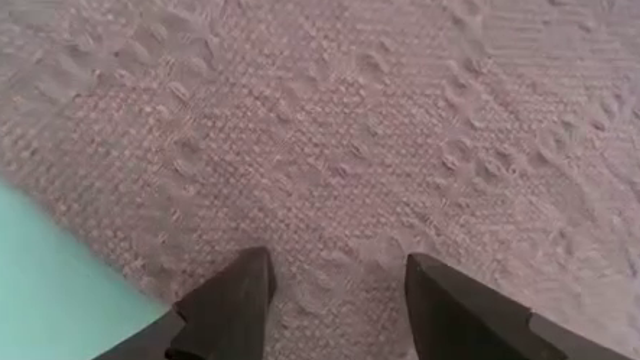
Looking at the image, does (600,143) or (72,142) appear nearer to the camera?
(72,142)

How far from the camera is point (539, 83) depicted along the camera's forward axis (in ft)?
0.43

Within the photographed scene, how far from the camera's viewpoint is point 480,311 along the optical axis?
76 mm

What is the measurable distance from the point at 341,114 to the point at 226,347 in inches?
2.61

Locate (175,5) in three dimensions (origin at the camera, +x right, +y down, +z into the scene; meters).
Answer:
(-0.032, -0.039, 0.103)

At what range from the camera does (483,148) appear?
12.6cm

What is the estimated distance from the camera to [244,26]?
0.11 m

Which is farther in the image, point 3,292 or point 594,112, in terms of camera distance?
point 594,112

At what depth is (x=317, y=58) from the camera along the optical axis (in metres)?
0.11

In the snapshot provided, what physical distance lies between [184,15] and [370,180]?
0.06m

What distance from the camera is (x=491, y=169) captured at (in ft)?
0.41

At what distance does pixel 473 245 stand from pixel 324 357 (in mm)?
48

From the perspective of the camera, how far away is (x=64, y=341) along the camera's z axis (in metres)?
0.10

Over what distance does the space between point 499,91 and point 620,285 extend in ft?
0.22

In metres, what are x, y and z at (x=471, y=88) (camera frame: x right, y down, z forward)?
(0.039, -0.024, 0.125)

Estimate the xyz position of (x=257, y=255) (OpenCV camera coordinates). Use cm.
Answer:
(-1.3, 1.6, 9.9)

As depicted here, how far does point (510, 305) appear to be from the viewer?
3.11 inches

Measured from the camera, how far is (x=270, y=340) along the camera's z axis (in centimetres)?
10.9

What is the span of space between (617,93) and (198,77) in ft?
0.38

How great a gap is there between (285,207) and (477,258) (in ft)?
0.17

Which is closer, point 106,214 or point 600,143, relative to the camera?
point 106,214
